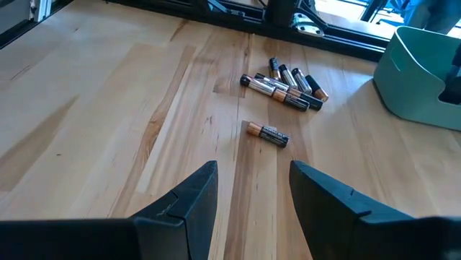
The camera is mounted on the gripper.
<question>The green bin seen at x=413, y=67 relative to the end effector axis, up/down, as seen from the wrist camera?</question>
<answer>up 2.6 centimetres</answer>
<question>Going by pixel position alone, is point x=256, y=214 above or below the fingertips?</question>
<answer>below</answer>
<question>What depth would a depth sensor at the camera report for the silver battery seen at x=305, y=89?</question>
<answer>33.5 centimetres</answer>
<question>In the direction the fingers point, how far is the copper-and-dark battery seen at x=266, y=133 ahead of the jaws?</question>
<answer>15.3 centimetres</answer>
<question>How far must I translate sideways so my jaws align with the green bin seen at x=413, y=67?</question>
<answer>right 22.1 centimetres</answer>
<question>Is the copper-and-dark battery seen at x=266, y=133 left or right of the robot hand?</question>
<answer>right</answer>
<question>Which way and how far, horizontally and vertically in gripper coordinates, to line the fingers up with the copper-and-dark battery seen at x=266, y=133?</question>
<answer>right 2.6 centimetres, down 4.2 centimetres</answer>
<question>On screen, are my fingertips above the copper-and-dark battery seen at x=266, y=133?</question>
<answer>no</answer>
